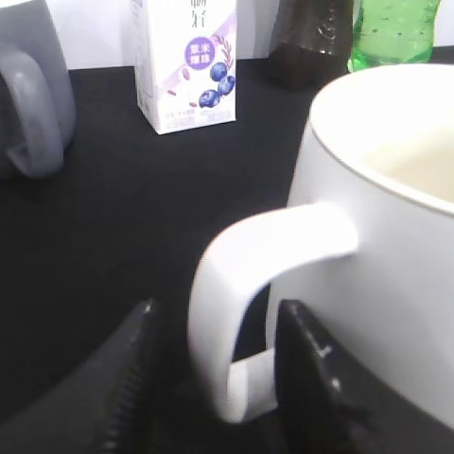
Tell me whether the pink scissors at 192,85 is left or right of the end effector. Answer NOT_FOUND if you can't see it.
NOT_FOUND
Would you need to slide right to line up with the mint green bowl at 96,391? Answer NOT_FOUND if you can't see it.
NOT_FOUND
